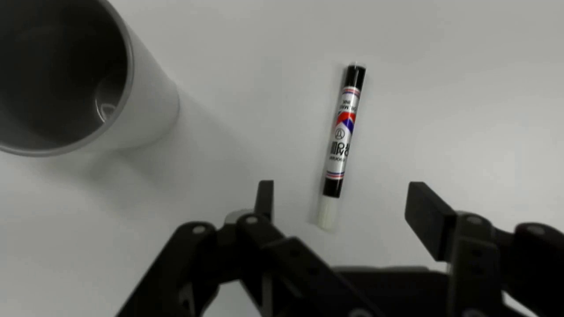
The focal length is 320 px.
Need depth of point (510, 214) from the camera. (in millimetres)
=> 309 millimetres
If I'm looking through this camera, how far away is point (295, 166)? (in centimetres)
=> 29 centimetres
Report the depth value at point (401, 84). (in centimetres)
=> 29 centimetres
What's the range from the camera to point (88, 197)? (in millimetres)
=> 271 millimetres
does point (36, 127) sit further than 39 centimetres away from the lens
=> No
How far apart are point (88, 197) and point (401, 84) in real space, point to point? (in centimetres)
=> 29 centimetres
